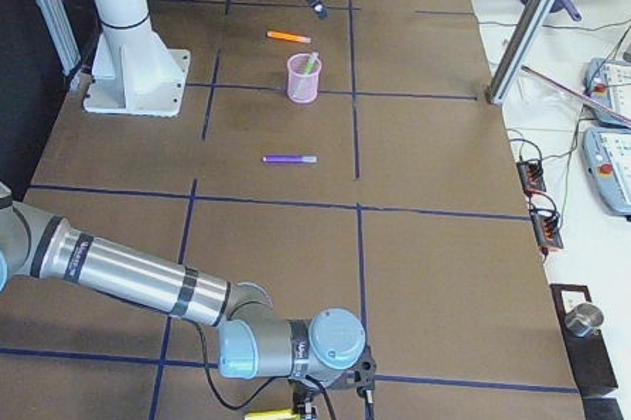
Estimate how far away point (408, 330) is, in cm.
105.9
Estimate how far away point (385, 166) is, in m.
1.309
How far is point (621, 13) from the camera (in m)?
1.857
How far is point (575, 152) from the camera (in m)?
1.477
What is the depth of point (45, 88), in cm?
154.3
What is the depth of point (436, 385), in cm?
99.7
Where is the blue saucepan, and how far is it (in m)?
(563, 4), 1.765 m
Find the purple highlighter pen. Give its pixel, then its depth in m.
(266, 159), 1.320 m
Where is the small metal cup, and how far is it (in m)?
(585, 318), 1.091 m
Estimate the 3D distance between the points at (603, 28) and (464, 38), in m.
0.597
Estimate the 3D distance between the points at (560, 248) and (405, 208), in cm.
41.3
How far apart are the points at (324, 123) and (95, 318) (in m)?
0.759
